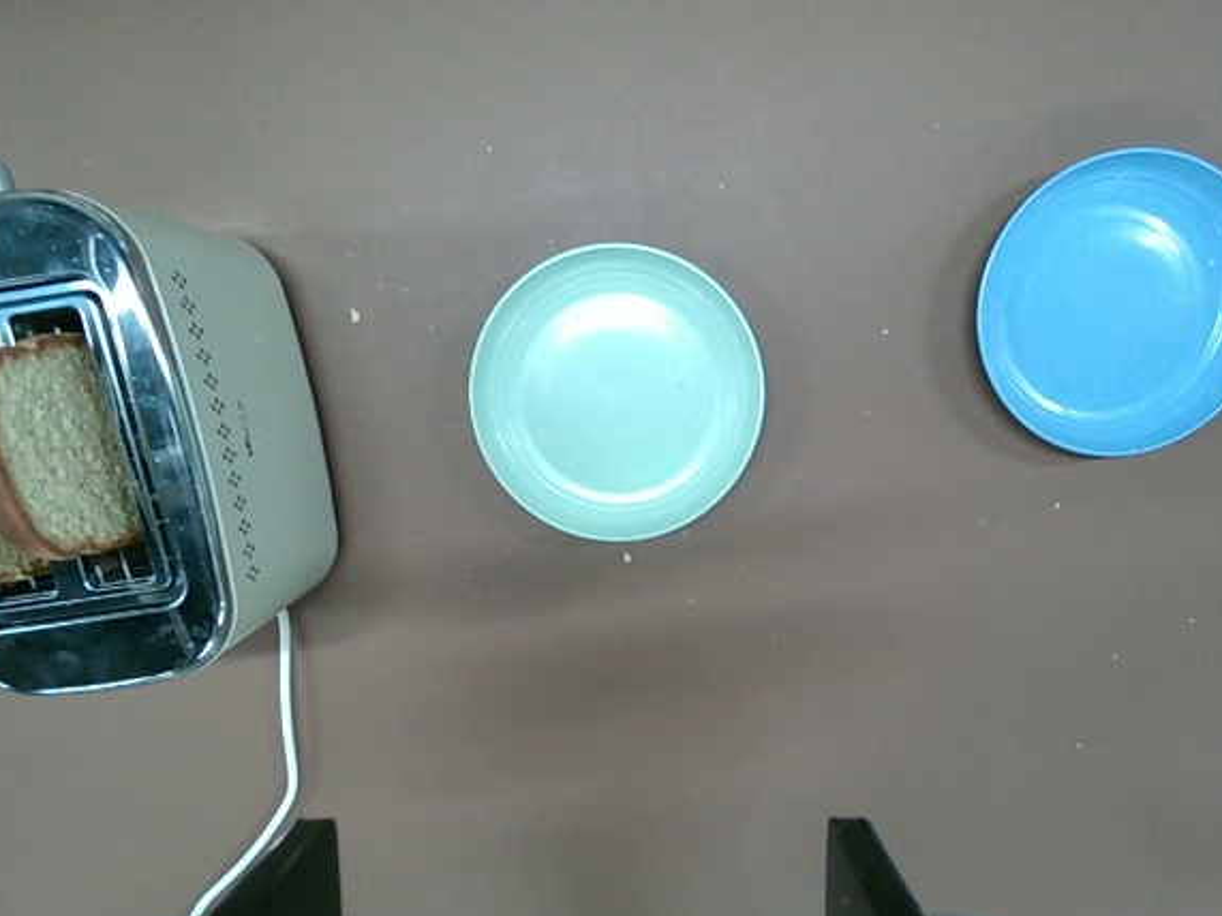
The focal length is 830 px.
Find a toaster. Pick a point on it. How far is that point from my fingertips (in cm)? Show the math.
Where the fingertips would meet: at (586, 836), depth: about 16.4 cm
Toaster: at (176, 304), depth: about 41.5 cm
Ahead = object depth - fingertip depth = 41.5 - 16.4 = 25.1 cm
Right of the fingertips: about -22.3 cm
Down from the fingertips: about -17.2 cm
Distance = sqrt(ahead^2 + right^2 + down^2) = sqrt(25.1^2 + (-22.3)^2 + (-17.2)^2) = 37.7 cm
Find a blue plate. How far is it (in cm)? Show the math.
Location: (1128, 298)
Opposite edges: (1127, 150), (1127, 454)
Apparent span = 454 - 150 = 304 px
Real span: about 19.8 cm
Distance from the camera = focal length * real span / apparent span = 830 * 19.8 / 304 = 54.1 cm
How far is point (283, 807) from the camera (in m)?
0.65
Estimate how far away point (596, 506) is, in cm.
58.6
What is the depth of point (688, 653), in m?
0.62
